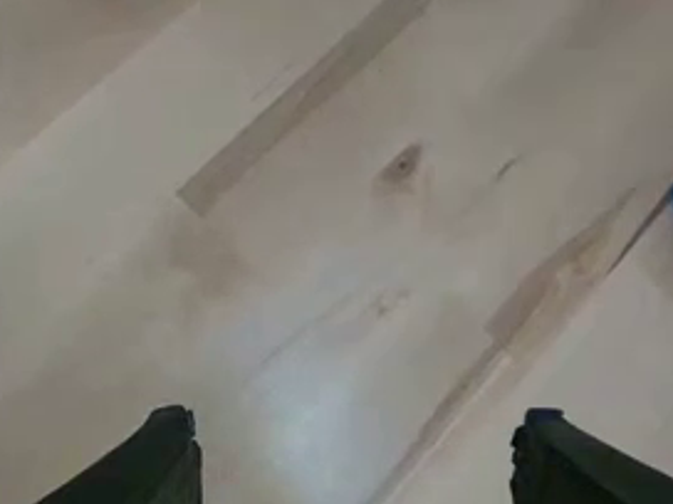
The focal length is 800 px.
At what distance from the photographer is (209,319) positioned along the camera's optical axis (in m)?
0.262

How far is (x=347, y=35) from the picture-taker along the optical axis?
0.295 meters

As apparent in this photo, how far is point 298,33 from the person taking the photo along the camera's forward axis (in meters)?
0.290

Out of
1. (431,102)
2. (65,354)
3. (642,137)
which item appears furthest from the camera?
(642,137)

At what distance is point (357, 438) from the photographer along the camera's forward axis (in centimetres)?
26.9

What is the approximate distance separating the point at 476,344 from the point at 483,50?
11.1 cm

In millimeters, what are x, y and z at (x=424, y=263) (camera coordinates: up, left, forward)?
(-4, -30, 287)

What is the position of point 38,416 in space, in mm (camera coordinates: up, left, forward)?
(-51, 93, 241)

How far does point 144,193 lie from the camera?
0.264m

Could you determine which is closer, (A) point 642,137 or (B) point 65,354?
(B) point 65,354

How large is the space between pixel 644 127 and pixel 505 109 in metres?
0.059

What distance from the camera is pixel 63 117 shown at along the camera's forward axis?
261 mm

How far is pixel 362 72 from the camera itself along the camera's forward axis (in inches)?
11.59

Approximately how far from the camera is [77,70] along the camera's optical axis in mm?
265

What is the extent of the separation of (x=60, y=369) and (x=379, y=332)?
0.351ft

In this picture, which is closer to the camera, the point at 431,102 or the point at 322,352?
the point at 322,352

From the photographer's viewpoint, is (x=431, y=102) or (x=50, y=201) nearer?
(x=50, y=201)

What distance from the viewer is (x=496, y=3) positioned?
316mm

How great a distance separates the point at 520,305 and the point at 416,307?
40mm

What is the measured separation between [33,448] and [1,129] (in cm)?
10.2

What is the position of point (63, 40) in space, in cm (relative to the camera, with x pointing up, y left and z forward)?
(7.0, 9.1, 26.5)

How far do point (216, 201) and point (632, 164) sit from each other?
16.3 cm

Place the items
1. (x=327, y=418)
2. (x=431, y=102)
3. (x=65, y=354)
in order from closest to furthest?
(x=65, y=354) → (x=327, y=418) → (x=431, y=102)
